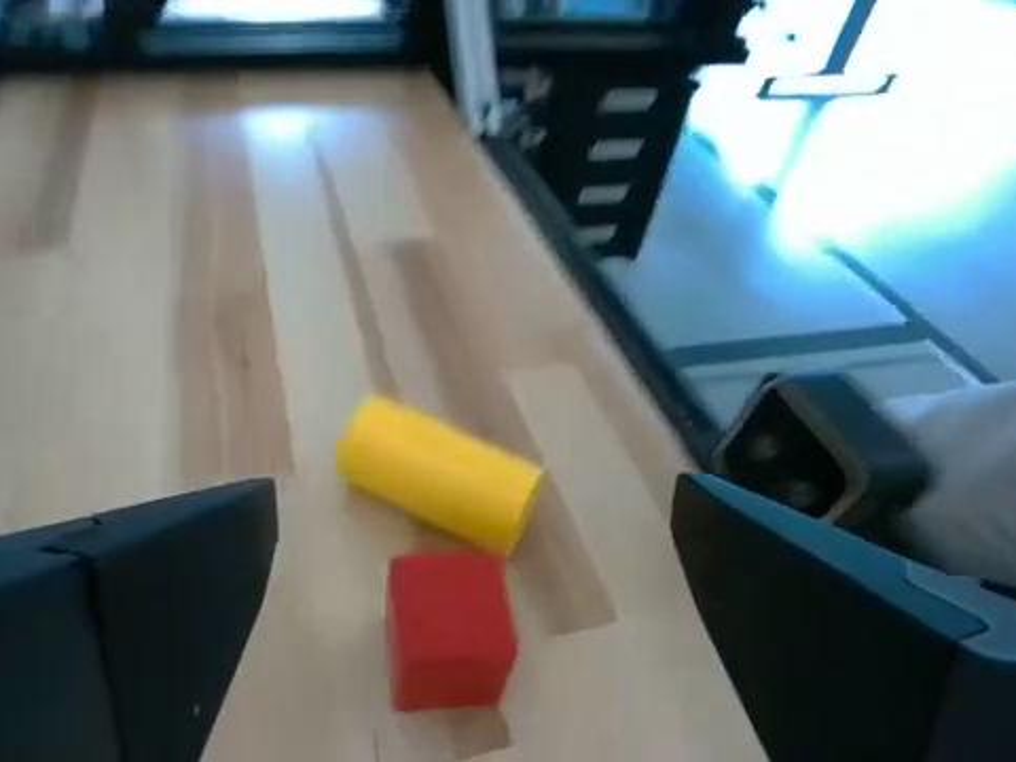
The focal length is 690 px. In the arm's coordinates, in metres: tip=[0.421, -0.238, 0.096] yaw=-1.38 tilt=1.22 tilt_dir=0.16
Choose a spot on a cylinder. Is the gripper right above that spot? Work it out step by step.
Cylinder: pixel (439, 475)
Going straight down, the gripper lands at: (418, 757)
Error right in the image ≈ 0.003 m
Error up in the image ≈ 0.069 m
Image right, in the arm's axes = (cos(yaw), sin(yaw)) = (cos(-1.38), sin(-1.38)) = (0.190, -0.982)
Image up, in the arm's axes = (-sin(yaw), cos(yaw)) = (0.982, 0.190)
Move = error right × image right + error up × image up = 0.003 × (0.190, -0.982) + 0.069 × (0.982, 0.190) = (0.068, 0.010) m
New position = tip + move = (0.421, -0.238) + (0.068, 0.010) = (0.489, -0.228) m
Distance to move = √(0.068² + 0.010²) = 0.069 m
Lined up (within 0.02 m)? 0.069 ≥ 0.02, so no
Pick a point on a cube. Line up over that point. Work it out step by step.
Cube: pixel (449, 623)
Going straight down, the gripper lands at: (418, 757)
Error right in the image ≈ 0.005 m
Error up in the image ≈ 0.018 m
Image right, in the arm's axes = (cos(yaw), sin(yaw)) = (cos(-1.38), sin(-1.38)) = (0.190, -0.982)
Image up, in the arm's axes = (-sin(yaw), cos(yaw)) = (0.982, 0.190)
Move = error right × image right + error up × image up = 0.005 × (0.190, -0.982) + 0.018 × (0.982, 0.190) = (0.019, -0.001) m
New position = tip + move = (0.421, -0.238) + (0.019, -0.001) = (0.440, -0.239) m
Distance to move = √(0.019² + (-0.001)²) = 0.019 m
Lined up before moving (within 0.02 m)? 0.019 < 0.02, so yes
